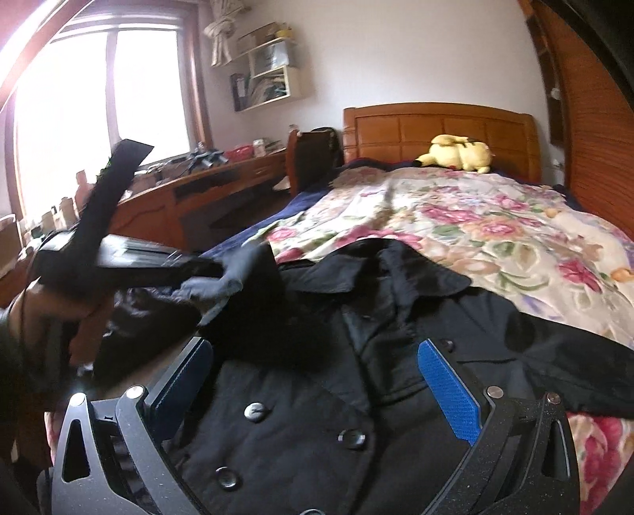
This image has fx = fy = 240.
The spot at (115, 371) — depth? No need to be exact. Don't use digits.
twenty-six centimetres
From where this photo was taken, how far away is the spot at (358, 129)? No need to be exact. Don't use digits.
one hundred forty-nine centimetres
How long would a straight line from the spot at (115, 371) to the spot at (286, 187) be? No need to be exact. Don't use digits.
one hundred thirty-seven centimetres
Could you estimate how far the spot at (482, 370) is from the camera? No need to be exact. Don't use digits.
twenty-one centimetres
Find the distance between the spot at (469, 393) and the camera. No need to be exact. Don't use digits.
seven centimetres
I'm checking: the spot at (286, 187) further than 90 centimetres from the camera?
yes
